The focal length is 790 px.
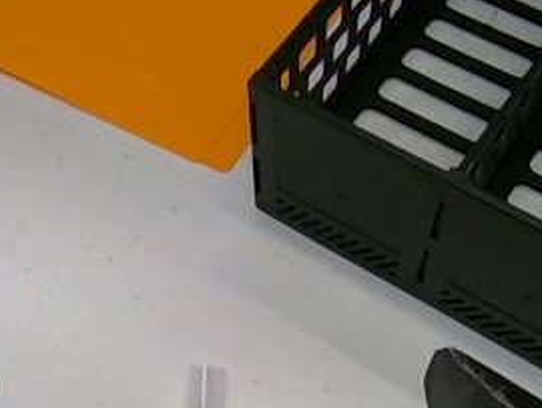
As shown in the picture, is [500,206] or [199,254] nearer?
[500,206]

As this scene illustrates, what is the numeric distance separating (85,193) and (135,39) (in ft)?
0.317

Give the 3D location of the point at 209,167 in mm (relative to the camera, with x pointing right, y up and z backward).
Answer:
(-30, 17, -383)

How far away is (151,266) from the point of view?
0.355m

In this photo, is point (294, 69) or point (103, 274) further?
point (103, 274)

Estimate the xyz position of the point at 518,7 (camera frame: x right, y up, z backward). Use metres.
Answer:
(0.131, 0.103, -0.431)

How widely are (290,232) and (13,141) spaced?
148mm

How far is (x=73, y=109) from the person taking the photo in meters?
0.404

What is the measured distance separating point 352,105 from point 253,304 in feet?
0.384

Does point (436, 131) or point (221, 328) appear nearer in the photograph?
point (221, 328)

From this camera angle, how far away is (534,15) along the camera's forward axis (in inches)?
16.86

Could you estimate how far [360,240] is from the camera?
13.16 inches

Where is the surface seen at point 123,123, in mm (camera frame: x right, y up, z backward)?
(-74, 40, -396)

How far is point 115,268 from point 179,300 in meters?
0.034

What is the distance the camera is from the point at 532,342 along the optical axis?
0.315m

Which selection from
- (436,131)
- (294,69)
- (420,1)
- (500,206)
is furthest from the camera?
(420,1)

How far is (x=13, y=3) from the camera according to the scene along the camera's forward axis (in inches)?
17.20

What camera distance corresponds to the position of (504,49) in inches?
16.40

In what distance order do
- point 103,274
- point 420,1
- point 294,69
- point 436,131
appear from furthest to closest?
point 420,1
point 436,131
point 103,274
point 294,69

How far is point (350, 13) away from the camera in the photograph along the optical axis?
0.349m

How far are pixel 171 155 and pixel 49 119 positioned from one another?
0.068 metres

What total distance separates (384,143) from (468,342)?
0.349 ft

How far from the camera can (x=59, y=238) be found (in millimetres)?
364
